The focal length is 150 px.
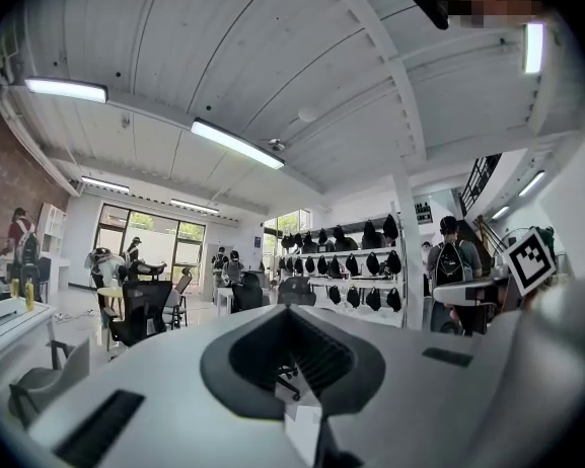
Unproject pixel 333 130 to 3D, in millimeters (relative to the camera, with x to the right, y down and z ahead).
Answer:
(525, -1309, 1689)

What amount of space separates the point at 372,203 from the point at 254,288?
21.290 feet

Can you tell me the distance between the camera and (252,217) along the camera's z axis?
4644mm

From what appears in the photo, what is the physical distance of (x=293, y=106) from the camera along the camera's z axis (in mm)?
1382

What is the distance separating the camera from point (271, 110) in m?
1.43

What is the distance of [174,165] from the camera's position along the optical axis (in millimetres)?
2183

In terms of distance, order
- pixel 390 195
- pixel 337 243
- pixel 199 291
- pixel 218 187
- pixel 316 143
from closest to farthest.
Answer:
pixel 316 143, pixel 337 243, pixel 218 187, pixel 199 291, pixel 390 195

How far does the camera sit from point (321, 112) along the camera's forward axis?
57.06 inches

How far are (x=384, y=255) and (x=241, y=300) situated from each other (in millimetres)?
1806

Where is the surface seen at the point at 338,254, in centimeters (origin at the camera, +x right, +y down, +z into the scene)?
(63.0, 28.8, 207.4)

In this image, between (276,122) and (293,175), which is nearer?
(276,122)

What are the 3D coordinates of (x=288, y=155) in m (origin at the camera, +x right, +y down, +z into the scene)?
(-0.054, -1.201, 2.181)

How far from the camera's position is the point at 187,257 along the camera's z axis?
149.45 inches

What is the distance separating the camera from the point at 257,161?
2323mm

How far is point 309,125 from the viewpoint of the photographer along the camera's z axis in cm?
163.1

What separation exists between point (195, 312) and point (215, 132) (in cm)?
360.2

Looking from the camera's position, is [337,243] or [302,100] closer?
[302,100]

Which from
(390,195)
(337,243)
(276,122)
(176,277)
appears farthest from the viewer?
(390,195)

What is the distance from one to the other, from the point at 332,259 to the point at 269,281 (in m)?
3.96

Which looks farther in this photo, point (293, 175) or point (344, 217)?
point (344, 217)

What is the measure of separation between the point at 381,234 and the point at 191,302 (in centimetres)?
472.1

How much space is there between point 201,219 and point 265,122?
3636 mm

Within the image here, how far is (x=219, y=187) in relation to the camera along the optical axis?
10.100ft
